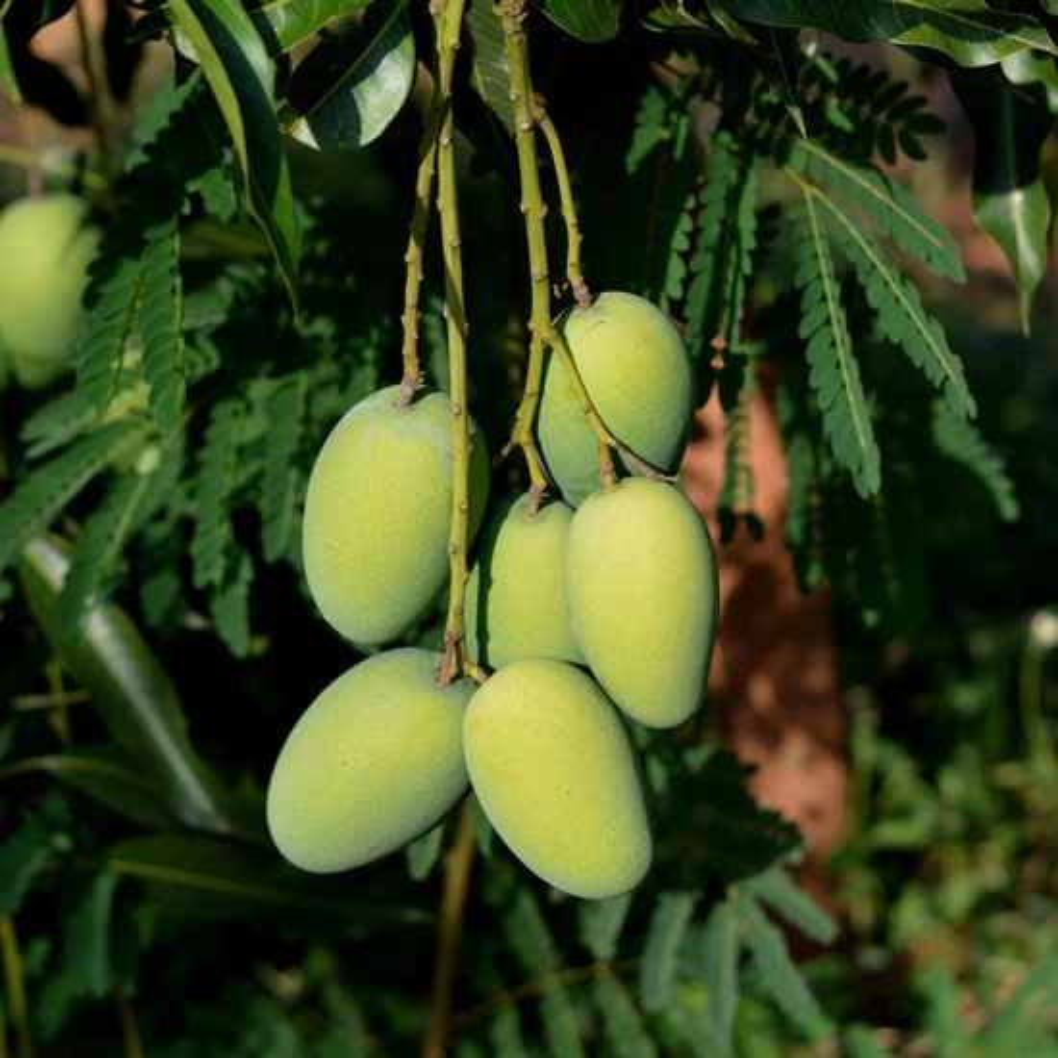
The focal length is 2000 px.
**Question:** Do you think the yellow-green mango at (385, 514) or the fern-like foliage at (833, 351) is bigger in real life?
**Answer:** fern-like foliage

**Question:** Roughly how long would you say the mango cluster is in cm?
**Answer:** 24.2

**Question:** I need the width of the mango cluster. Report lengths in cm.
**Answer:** 16.8

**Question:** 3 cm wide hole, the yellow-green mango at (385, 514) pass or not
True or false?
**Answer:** false

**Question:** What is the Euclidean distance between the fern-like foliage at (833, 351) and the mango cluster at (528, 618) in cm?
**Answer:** 23.1

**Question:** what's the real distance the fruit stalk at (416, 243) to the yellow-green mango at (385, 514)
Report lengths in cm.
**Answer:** 10.6

